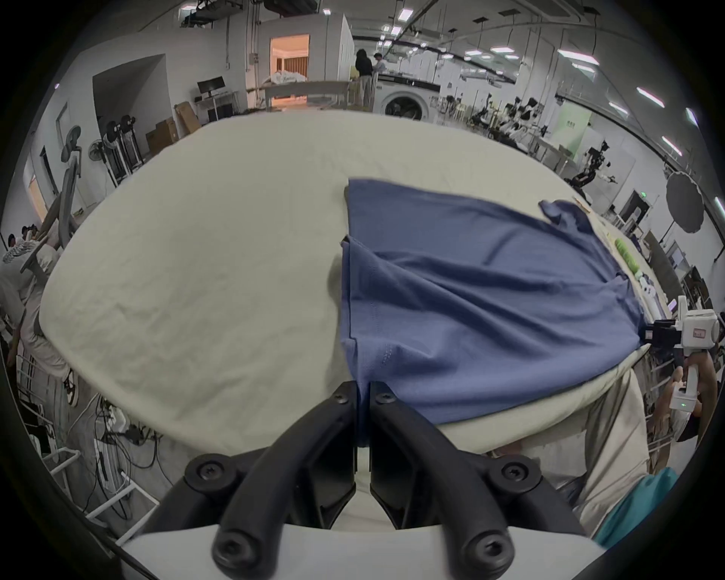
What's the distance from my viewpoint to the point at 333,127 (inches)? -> around 21 in
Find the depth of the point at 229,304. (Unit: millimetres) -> around 169 mm
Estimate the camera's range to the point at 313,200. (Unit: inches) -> around 10 in
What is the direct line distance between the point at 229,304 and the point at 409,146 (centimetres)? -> around 53 cm
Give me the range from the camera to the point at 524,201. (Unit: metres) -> around 0.37 m
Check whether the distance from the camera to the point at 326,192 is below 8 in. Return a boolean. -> false
